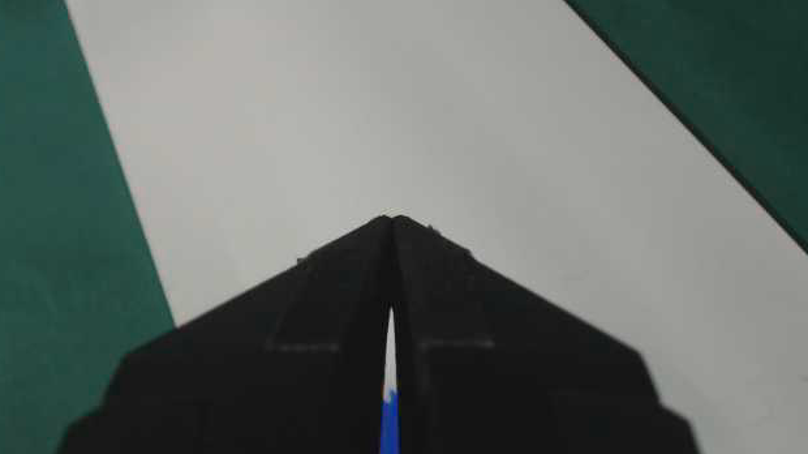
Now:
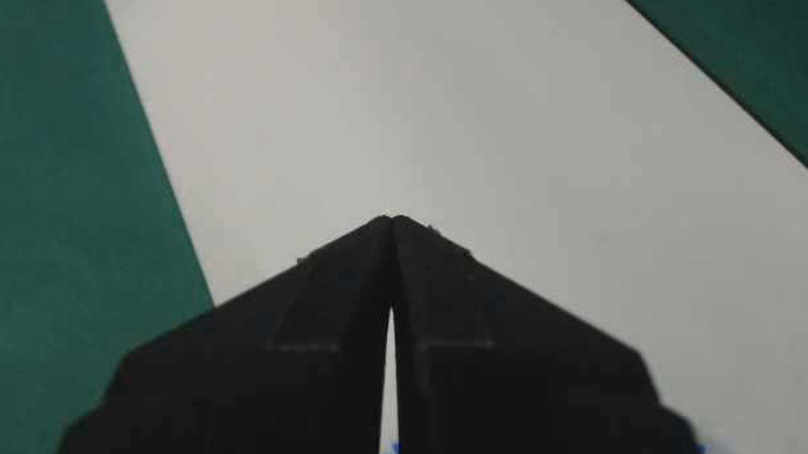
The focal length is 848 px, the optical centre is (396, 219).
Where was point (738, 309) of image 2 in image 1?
[707, 355]
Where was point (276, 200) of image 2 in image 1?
[243, 222]
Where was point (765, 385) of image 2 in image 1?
[733, 433]
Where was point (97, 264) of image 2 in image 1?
[54, 283]
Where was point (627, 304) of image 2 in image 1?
hidden
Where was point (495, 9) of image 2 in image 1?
[469, 32]
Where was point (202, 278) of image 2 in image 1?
[165, 302]
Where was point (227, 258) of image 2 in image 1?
[191, 283]
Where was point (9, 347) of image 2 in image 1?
out of view
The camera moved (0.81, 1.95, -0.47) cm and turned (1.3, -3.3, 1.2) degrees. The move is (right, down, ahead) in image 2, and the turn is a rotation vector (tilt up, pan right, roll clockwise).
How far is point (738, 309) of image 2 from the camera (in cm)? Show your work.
Same point in image 1: (707, 355)
Lens distortion: small
With the camera's turn undone = (707, 355) rotated by (-1.3, 3.3, -1.2) degrees = (768, 371)
Shift in y = 371 − 309 = 62 px
Pixels from centre = 371 − 219 = 152 px
Depth = (focal length × move down − pixels from centre × move ahead) ÷ shift = (848 × 1.95 − 152 × (-0.47)) ÷ 62 = (1653.6 − (-71.44)) ÷ 62 = 1725.04 ÷ 62 = 27.8 cm
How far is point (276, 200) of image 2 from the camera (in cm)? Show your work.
Same point in image 1: (243, 222)
Lens distortion: small
With the camera's turn undone = (243, 222) rotated by (-1.3, 3.3, -1.2) degrees = (293, 244)
Shift in y = 244 − 200 = 44 px
Pixels from centre = 244 − 219 = 25 px
Depth = (focal length × move down − pixels from centre × move ahead) ÷ shift = (848 × 1.95 − 25 × (-0.47)) ÷ 44 = (1653.6 − (-11.75)) ÷ 44 = 1665.35 ÷ 44 = 37.8 cm
